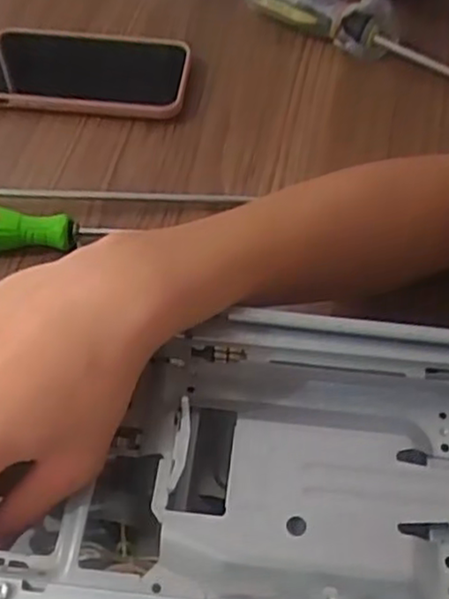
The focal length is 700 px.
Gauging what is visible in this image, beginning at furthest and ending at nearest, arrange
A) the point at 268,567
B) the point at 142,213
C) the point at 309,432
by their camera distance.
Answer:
the point at 142,213
the point at 309,432
the point at 268,567

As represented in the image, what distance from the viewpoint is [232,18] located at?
585 mm

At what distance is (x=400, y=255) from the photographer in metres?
0.387

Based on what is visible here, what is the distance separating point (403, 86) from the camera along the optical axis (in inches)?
22.07

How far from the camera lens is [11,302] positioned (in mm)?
288

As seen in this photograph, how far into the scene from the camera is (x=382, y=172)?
39.0cm

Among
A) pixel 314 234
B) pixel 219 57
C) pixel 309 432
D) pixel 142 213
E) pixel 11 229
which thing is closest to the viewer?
pixel 309 432

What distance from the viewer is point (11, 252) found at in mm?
451

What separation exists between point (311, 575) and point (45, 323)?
0.144 m

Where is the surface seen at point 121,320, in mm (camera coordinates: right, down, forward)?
(-39, 8, 269)

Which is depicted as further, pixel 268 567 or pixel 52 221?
pixel 52 221

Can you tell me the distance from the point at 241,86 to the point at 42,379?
36.1 cm

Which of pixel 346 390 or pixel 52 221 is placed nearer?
pixel 346 390

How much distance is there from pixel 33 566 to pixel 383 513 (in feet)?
0.476

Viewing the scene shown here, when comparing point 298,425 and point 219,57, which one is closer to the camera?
point 298,425

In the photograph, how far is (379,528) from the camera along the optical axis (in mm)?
284

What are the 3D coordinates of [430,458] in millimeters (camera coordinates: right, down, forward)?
(92, 71, 309)

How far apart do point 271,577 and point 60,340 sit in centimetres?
12.5

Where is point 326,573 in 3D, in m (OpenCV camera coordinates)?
(0.041, 0.109, 0.275)

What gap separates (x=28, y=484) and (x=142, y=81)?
1.573ft

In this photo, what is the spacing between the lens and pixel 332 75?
56.5 centimetres

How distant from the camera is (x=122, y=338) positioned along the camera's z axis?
0.889ft
